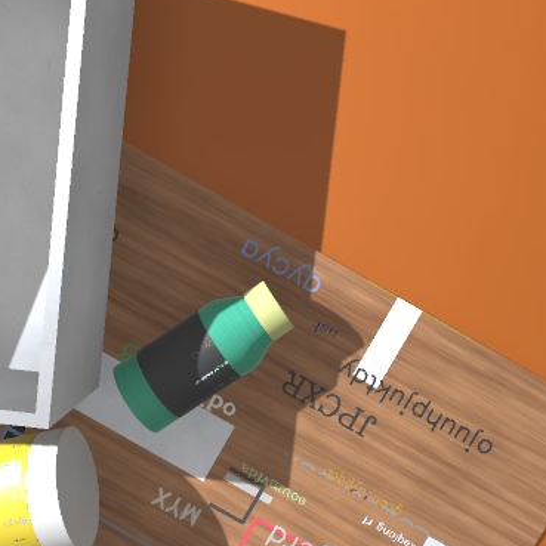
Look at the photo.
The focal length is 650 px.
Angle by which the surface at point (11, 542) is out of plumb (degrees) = 69
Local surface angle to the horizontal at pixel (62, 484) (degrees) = 89
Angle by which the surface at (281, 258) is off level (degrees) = 0
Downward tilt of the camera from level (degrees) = 88
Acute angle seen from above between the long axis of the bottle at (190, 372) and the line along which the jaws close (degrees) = 35
